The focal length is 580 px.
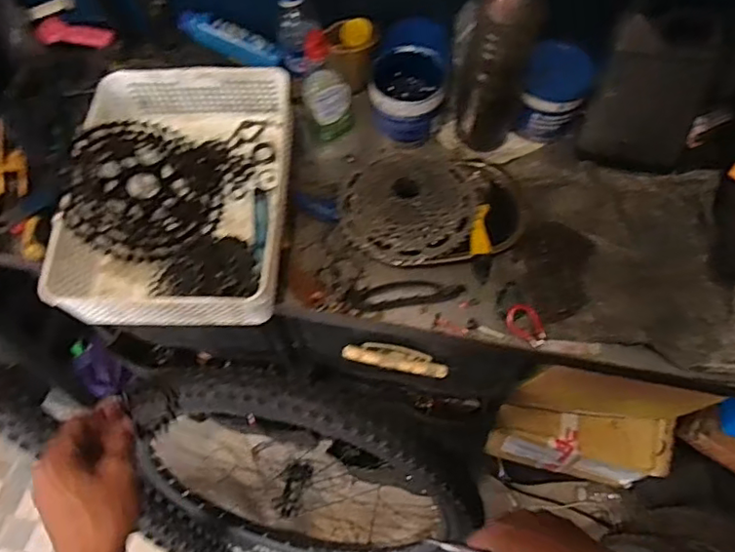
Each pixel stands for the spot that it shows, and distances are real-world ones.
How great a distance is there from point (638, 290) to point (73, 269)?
2.198 feet

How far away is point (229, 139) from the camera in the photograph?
0.79m

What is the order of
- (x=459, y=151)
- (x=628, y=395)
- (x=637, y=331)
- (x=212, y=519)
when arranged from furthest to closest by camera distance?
(x=212, y=519), (x=628, y=395), (x=459, y=151), (x=637, y=331)

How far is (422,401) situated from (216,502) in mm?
669

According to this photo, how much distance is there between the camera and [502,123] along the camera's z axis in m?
0.78

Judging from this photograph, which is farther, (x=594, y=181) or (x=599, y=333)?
(x=594, y=181)

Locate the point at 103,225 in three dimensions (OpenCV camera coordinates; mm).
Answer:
(-303, -58, 664)

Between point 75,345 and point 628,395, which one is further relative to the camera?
point 75,345

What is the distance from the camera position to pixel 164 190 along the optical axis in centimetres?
71.4

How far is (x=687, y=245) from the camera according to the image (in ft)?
2.39

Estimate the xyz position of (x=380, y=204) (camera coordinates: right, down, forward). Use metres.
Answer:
(0.017, -0.090, 0.729)

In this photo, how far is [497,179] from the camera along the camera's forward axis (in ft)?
2.52

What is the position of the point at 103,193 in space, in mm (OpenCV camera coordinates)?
(-311, -97, 681)

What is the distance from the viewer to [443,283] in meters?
0.70

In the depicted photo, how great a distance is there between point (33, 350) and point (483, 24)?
3.982ft

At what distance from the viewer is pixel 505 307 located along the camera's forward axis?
68.9cm

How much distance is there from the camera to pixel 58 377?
4.527ft

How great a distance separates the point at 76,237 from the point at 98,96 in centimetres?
20.4

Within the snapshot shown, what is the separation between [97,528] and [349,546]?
92.8 cm

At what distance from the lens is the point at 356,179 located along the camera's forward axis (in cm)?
76.8

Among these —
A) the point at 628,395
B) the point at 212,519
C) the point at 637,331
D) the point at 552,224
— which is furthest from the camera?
the point at 212,519

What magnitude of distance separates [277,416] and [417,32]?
570mm

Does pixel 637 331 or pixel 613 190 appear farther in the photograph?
pixel 613 190
